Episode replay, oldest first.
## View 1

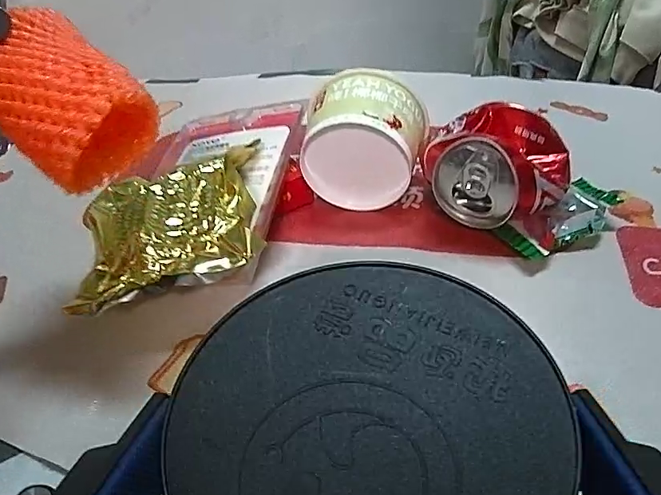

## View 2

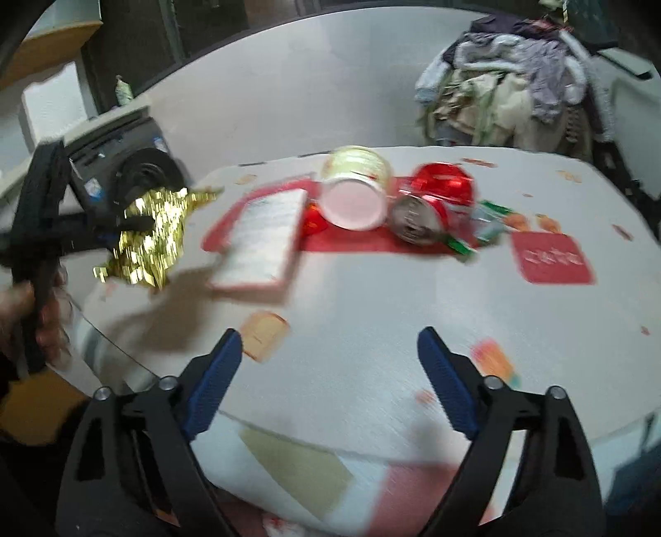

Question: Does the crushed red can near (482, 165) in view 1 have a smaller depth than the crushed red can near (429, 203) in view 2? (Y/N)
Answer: N

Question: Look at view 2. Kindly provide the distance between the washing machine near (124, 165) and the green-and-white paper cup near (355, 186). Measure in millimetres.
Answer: 1077 mm

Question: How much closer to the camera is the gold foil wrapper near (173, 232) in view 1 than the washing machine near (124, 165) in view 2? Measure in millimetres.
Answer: 499 mm

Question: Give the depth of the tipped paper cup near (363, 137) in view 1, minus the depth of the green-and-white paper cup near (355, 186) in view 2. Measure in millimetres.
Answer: 46 mm

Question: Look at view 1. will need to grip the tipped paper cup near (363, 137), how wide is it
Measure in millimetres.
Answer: 72 mm

